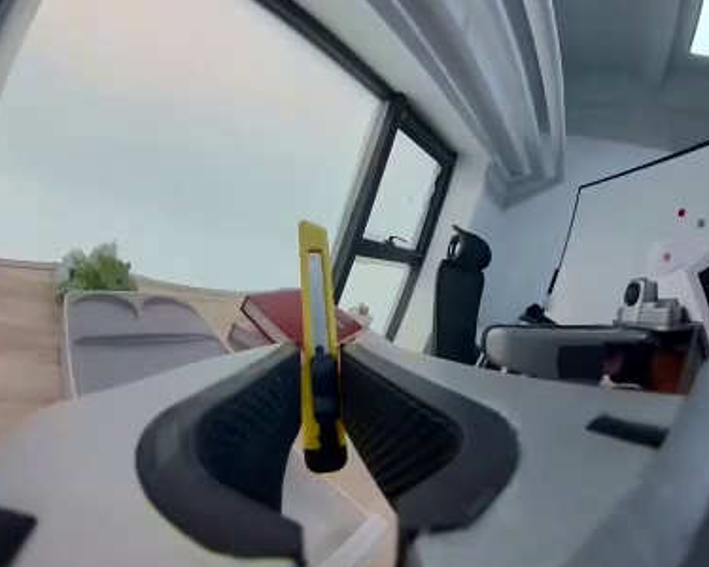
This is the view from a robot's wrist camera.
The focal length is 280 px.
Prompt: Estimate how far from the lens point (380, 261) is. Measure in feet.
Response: 6.3

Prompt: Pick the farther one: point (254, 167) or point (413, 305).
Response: point (413, 305)

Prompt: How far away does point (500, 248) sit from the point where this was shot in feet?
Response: 9.1

